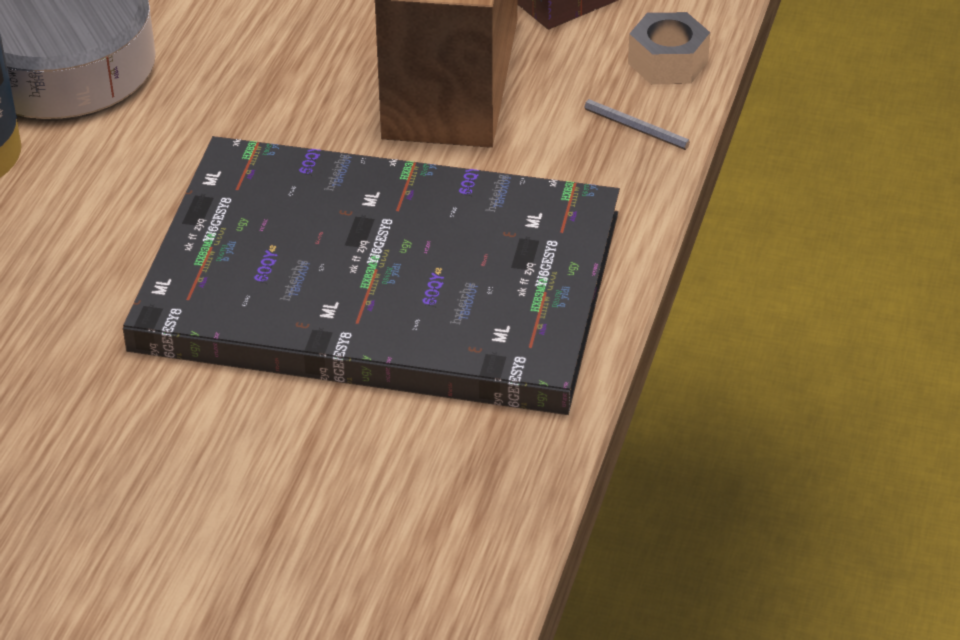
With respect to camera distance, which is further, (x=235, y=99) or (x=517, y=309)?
(x=235, y=99)

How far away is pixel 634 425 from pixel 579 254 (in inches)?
42.90

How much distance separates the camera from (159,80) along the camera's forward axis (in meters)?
1.00

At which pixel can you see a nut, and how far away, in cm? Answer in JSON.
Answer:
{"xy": [668, 48], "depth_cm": 98.4}

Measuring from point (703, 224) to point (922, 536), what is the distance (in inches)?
17.24

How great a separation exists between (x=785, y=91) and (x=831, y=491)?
573 mm

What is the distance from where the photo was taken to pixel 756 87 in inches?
91.66

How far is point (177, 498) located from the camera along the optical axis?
2.659ft

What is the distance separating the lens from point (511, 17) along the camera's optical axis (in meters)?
1.00

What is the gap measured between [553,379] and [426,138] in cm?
17.0

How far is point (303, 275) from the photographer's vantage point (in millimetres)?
879

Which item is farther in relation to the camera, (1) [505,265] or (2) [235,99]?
(2) [235,99]

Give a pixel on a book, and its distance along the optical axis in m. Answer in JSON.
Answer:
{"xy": [379, 274], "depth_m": 0.880}

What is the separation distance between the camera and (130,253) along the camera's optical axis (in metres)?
0.91

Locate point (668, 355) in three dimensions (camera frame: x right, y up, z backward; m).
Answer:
(0.175, -0.033, -2.031)

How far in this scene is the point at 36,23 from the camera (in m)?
0.97

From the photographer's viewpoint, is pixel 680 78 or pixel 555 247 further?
pixel 680 78

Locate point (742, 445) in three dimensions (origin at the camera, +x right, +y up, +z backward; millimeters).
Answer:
(234, -112, -1947)

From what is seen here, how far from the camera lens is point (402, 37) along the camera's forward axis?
0.92m
